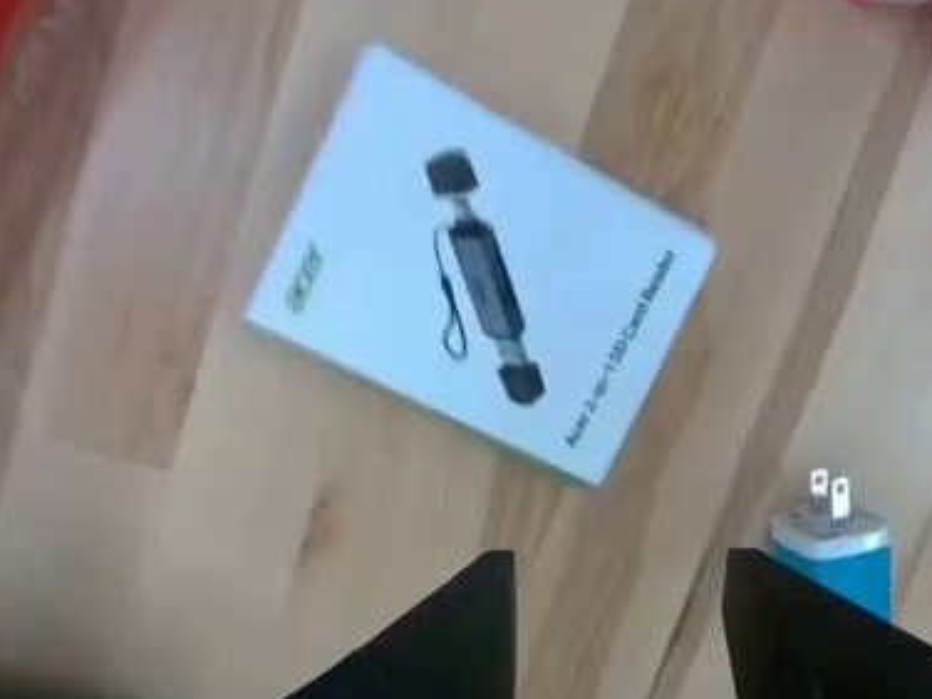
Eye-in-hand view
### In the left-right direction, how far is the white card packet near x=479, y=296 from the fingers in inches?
1.3 left

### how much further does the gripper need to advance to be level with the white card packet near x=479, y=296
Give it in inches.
5.6

